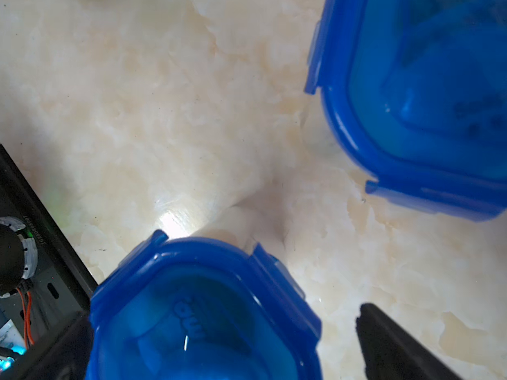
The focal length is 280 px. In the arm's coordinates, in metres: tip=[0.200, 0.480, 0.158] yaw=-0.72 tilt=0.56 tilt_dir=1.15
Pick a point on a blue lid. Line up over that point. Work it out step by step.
Blue lid: at (202, 338)
Going straight down, the gripper lands at: (225, 323)
Offset right in the picture ≈ -0.007 m
Offset up in the picture ≈ -0.003 m
Picture right, in the arm's axes = (cos(yaw), sin(yaw)) = (cos(-0.72), sin(-0.72)) = (0.752, -0.659)
Picture up, in the arm's axes = (-sin(yaw), cos(yaw)) = (0.659, 0.752)
Move = offset right * picture right + offset up * picture up = -0.007 * (0.752, -0.659) + (-0.003) * (0.659, 0.752) = (-0.007, 0.002) m
Goal = tip + move = (0.200, 0.480) + (-0.007, 0.002) = (0.193, 0.482) m
Length of the move = sqrt((-0.007)^2 + 0.002^2) = 0.007 m
Lined up already (within 0.02 m)? 0.007 < 0.02, so yes
